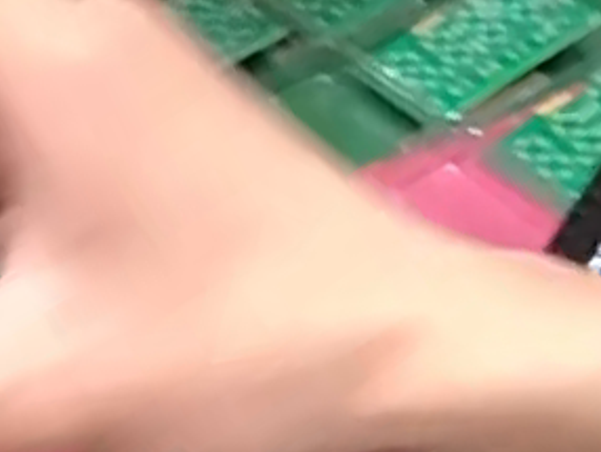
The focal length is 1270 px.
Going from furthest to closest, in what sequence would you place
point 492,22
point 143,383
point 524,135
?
point 492,22 → point 524,135 → point 143,383

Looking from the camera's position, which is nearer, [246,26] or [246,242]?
[246,242]

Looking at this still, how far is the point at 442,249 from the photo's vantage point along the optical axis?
218 mm

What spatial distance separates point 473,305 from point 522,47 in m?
0.31

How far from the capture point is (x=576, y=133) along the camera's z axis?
46.7 cm

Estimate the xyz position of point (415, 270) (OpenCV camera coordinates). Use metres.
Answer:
(0.019, 0.007, 0.212)

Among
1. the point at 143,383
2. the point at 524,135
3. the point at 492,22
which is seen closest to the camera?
the point at 143,383

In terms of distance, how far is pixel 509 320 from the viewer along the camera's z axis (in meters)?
0.21

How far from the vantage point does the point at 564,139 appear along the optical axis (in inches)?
18.36

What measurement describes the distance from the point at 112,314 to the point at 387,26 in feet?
1.13

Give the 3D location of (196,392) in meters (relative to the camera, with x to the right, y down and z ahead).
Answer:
(-0.016, 0.026, 0.196)

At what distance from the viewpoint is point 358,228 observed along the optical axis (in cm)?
21.3

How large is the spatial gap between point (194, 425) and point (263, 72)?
1.075 feet

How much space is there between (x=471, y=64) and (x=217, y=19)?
102 millimetres

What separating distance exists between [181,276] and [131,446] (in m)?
0.03

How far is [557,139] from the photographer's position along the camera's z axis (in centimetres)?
46.6

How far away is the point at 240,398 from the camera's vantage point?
197 millimetres

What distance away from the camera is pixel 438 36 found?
1.689 feet

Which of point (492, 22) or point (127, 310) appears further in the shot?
point (492, 22)

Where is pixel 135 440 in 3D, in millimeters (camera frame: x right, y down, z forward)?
(-25, 33, 194)

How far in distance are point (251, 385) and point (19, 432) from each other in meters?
0.04

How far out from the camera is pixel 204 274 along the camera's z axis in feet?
0.65

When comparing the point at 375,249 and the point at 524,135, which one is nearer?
the point at 375,249
